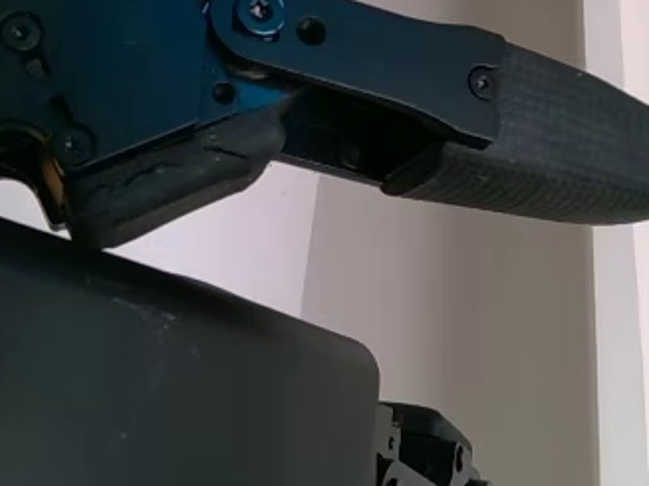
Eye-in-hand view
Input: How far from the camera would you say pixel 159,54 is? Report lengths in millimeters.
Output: 81
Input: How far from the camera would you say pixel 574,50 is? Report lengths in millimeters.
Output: 911
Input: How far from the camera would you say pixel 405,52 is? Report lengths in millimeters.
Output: 89
